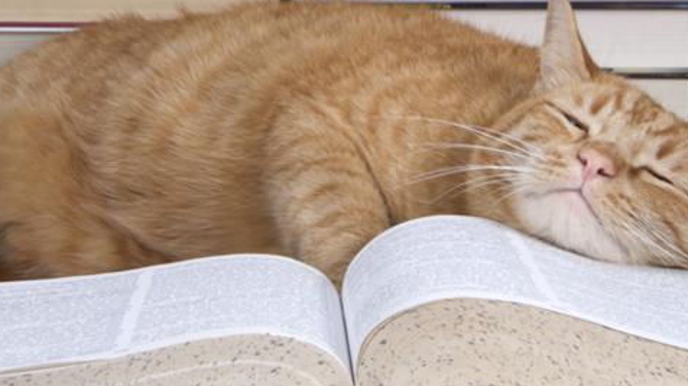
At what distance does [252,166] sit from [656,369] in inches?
33.1

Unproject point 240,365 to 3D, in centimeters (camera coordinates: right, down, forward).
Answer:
(-10, 16, 114)

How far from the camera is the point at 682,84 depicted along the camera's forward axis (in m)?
2.28

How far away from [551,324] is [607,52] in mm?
1105

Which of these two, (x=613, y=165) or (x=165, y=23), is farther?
(x=165, y=23)

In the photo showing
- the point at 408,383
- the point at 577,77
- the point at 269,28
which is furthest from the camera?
the point at 269,28

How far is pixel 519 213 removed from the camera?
5.30 ft

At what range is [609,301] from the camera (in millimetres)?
1381

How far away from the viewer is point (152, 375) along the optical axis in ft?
3.77

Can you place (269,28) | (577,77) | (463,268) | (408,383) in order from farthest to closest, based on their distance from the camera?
(269,28)
(577,77)
(463,268)
(408,383)

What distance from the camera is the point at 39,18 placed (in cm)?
219

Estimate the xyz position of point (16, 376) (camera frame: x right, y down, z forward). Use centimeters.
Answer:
(-33, 18, 119)

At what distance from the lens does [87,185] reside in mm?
2058

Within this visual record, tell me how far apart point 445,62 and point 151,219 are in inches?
21.9

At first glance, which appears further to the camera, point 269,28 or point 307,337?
point 269,28

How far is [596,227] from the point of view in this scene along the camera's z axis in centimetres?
157

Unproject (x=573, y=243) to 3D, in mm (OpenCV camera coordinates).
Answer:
(298, 65, 1583)

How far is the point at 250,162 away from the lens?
1899 mm

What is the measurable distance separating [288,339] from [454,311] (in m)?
0.17

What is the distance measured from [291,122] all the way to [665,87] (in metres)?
0.84

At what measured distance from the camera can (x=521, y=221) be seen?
1.62 metres

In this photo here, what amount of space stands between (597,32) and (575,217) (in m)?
0.76

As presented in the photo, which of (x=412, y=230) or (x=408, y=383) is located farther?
(x=412, y=230)
